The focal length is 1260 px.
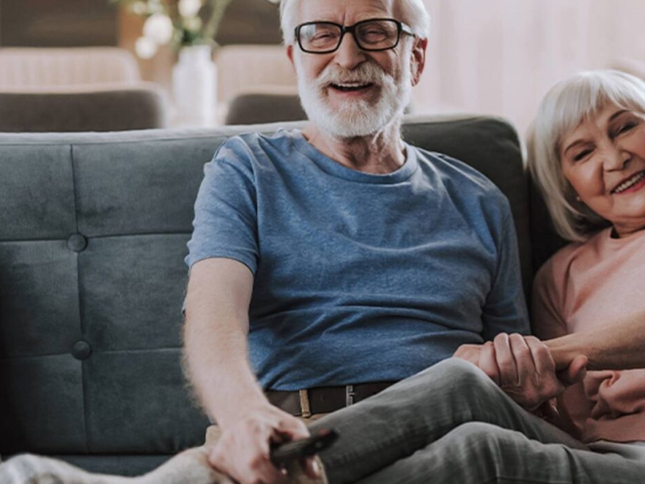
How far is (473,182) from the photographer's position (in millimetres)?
1898

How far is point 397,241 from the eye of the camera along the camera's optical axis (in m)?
1.80

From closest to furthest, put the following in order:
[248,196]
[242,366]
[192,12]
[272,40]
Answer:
[242,366] → [248,196] → [192,12] → [272,40]

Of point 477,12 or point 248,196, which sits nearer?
point 248,196

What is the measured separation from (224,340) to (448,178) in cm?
53

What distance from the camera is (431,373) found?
1534 millimetres

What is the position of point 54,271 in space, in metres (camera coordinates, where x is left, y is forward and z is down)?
(0.39, 1.85, 0.04)

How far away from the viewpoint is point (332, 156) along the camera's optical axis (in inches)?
73.0

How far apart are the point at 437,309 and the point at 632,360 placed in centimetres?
30

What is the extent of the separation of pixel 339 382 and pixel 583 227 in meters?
0.48

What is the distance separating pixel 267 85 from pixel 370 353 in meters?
2.45

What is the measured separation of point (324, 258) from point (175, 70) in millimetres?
1905

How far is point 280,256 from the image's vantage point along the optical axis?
1748 millimetres

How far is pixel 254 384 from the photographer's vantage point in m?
1.44

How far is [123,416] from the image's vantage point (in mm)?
1852

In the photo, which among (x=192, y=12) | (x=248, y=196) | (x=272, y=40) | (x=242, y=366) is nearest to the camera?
(x=242, y=366)

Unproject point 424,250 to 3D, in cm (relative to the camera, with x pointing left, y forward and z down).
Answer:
(-15, 180, 1)

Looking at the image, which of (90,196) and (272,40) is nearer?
(90,196)

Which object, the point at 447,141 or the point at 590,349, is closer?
the point at 590,349

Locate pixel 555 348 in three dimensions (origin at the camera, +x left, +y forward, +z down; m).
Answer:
(-0.30, 1.60, 0.14)

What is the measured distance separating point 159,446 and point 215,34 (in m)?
3.22

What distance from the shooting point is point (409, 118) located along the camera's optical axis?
2.01 metres

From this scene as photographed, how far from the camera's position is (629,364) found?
1.60 meters
